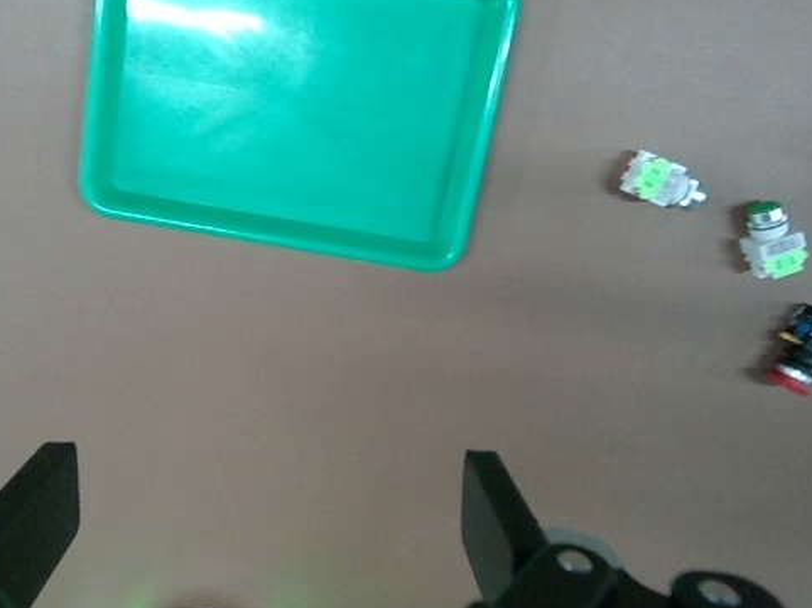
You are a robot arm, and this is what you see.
Q: Check the wrist cam and decide if the hand goes up or down to aim at the green tray @ (x=294, y=88).
A: Nudge it up.
Q: How much farther forward along the tool axis is the green tray @ (x=294, y=88) than the fingertips?
A: About 16.3 inches.
